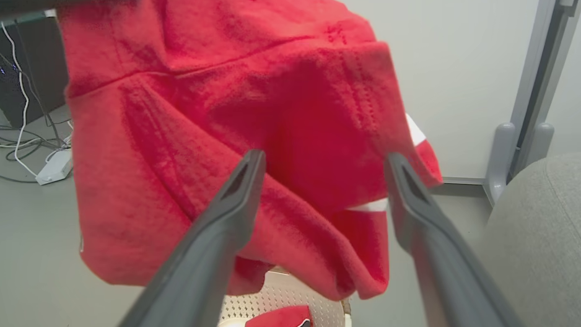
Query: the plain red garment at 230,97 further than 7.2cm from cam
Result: Yes
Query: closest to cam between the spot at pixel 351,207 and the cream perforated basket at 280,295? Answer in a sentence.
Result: When the spot at pixel 351,207 and the cream perforated basket at 280,295 are compared by distance to the camera, the closer is the spot at pixel 351,207.
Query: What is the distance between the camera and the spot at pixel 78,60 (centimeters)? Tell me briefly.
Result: The spot at pixel 78,60 is at a depth of 11cm.
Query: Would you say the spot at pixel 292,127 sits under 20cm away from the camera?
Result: Yes
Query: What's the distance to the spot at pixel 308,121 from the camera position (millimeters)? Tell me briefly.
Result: The depth of the spot at pixel 308,121 is 120mm.
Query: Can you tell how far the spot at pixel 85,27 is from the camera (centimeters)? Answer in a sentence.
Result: Measured from the camera, the spot at pixel 85,27 is 11cm away.
